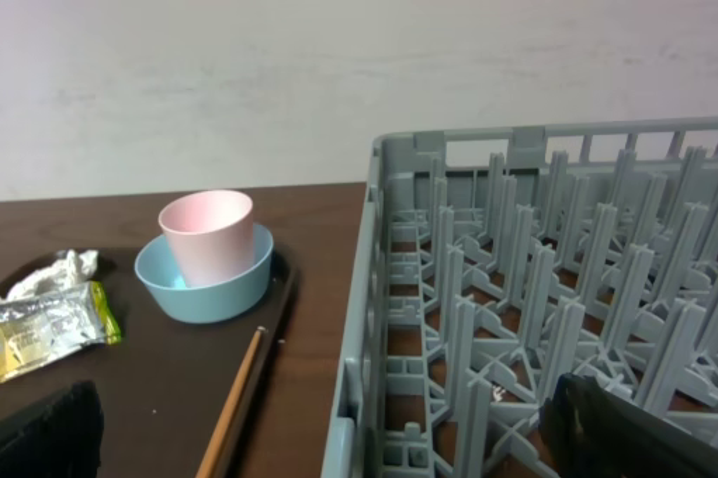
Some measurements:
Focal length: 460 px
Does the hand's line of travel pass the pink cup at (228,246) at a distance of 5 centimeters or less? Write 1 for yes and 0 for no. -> 0
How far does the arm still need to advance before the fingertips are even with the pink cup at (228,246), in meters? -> 0.250 meters
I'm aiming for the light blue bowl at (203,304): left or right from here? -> Left
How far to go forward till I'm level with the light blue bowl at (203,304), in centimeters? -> 23.8 centimeters
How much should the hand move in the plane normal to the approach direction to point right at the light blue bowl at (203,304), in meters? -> Left by 0.091 meters; down by 0.116 meters
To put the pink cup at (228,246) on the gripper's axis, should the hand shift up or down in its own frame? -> Down
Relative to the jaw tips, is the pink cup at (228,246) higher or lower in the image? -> Higher
